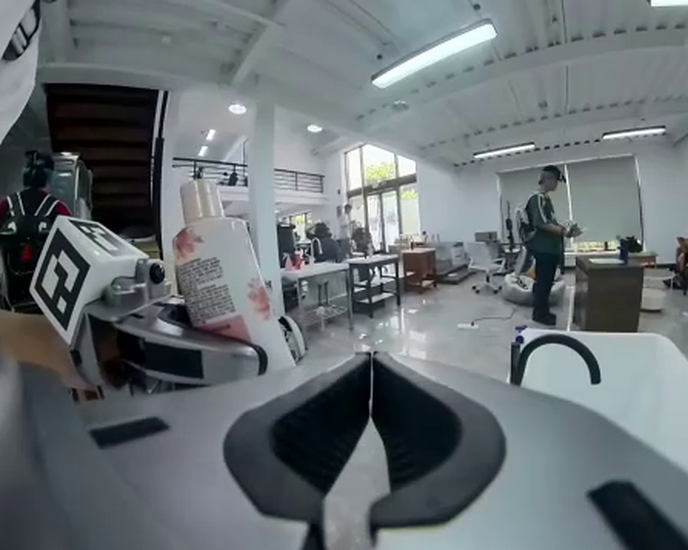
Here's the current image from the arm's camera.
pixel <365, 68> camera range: 6.6 ft
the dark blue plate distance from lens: not in frame
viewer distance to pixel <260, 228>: 8.0 ft
